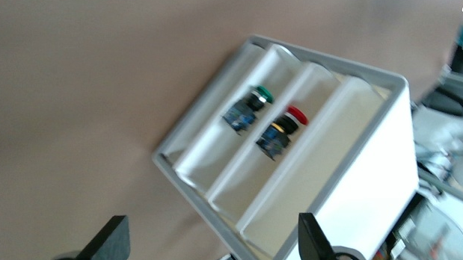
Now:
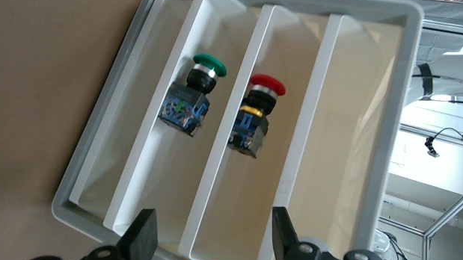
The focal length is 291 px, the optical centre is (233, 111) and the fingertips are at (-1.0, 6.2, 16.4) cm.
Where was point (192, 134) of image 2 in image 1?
[240, 134]
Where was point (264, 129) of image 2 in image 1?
[283, 142]
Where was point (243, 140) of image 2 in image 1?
[265, 143]
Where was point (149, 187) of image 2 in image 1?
[207, 159]
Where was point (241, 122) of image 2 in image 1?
[268, 133]
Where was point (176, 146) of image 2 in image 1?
[229, 139]
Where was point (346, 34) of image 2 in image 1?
[357, 91]
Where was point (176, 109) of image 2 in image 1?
[232, 114]
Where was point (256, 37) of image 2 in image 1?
[294, 83]
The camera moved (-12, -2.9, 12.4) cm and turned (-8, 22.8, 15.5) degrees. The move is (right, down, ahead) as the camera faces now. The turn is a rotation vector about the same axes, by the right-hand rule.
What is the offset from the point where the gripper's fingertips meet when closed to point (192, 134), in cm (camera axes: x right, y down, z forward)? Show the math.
Match in image 1: (240, 134)
Lens distortion: small
Corrected for the turn = (240, 134) rotated by (8, -22.8, -15.5) degrees = (121, 107)
Shift in x = 121 - 192 = -71 px
Pixels from centre = 121 - 233 = -112 px
Depth = (focal length * move right - pixels from centre * move ahead) / shift = (291 * (-12) - (-112) * 12.4) / (-71) = (-3492 - (-1388.8)) / (-71) = -2103.2 / (-71) = 29.6 cm
Right of the camera = (x - centre x) * depth / focal length = (192 - 233) * 29.6 / 291 = -4.2 cm
Down from the camera = (y - centre y) * depth / focal length = (134 - 111) * 29.6 / 291 = 2.3 cm
Offset = (right, down, depth) - fingertips = (-4.2, 2.3, 29.6) - (-1.0, 6.2, 16.4) = (-3.2, -3.9, 13.2) cm
Between the fingers? no
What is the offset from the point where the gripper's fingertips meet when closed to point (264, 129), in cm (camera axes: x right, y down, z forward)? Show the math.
Match in image 1: (283, 142)
Lens distortion: small
Corrected for the turn = (283, 142) rotated by (8, -22.8, -15.5) degrees = (168, 103)
Shift in x = 168 - 264 = -96 px
Pixels from centre = 168 - 233 = -65 px
Depth = (focal length * move right - pixels from centre * move ahead) / shift = (291 * (-12) - (-65) * 12.4) / (-96) = (-3492 - (-806)) / (-96) = -2686 / (-96) = 28.0 cm
Right of the camera = (x - centre x) * depth / focal length = (264 - 233) * 28.0 / 291 = 3.0 cm
Down from the camera = (y - centre y) * depth / focal length = (129 - 111) * 28.0 / 291 = 1.7 cm
Offset = (right, down, depth) - fingertips = (3.0, 1.7, 28.0) - (-1.0, 6.2, 16.4) = (4.0, -4.5, 11.6) cm
Between the fingers? no
